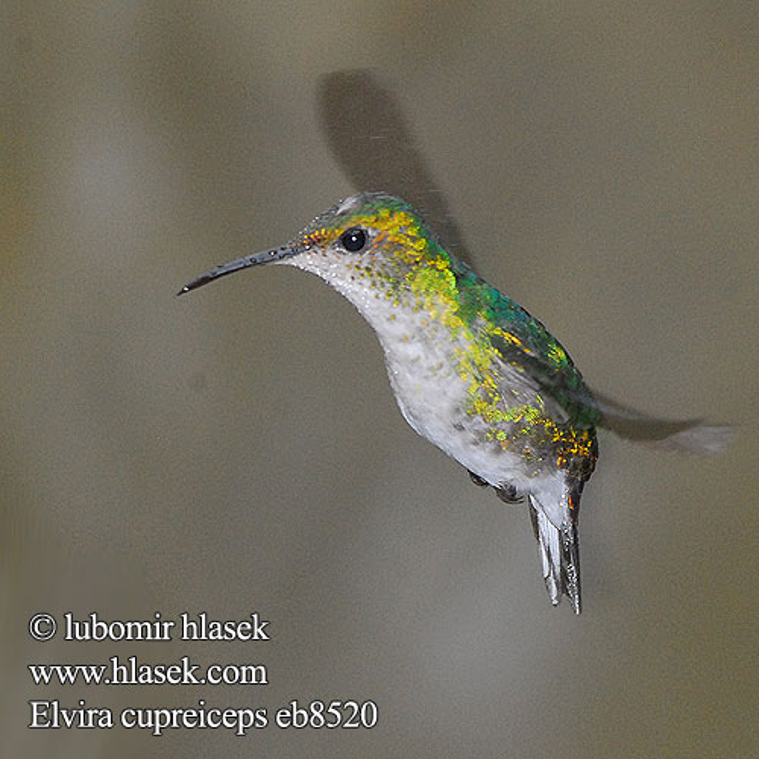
From point 610,633 to the hummingbird located at 474,371 it is 80 mm.
The scene depth at the hummingbird located at 474,371 is 166 mm.
distance from point 73,249 to point 128,264 is roughly 10 mm
Measured from the camera, point 99,629 is 242 mm away.
The distance between the lens and point 610,633 is 227 mm.
